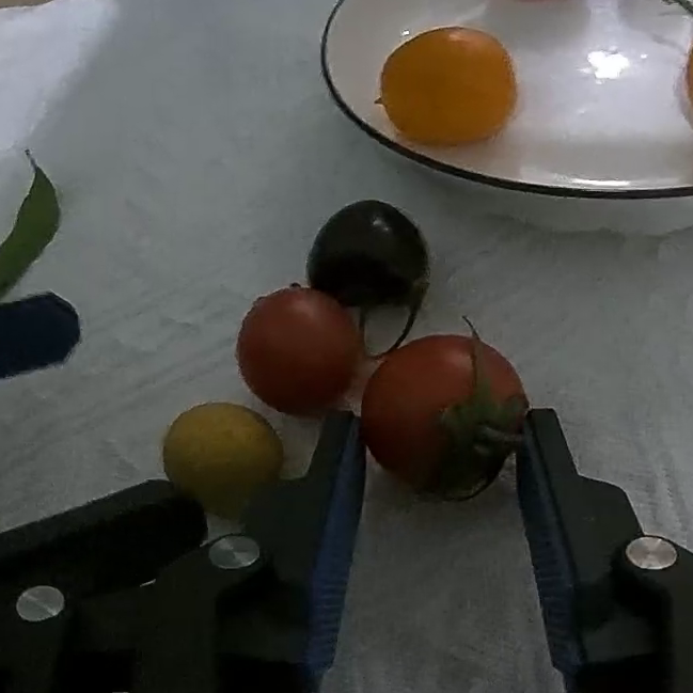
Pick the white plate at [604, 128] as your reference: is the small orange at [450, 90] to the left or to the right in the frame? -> left
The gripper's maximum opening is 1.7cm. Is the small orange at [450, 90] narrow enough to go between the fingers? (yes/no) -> No
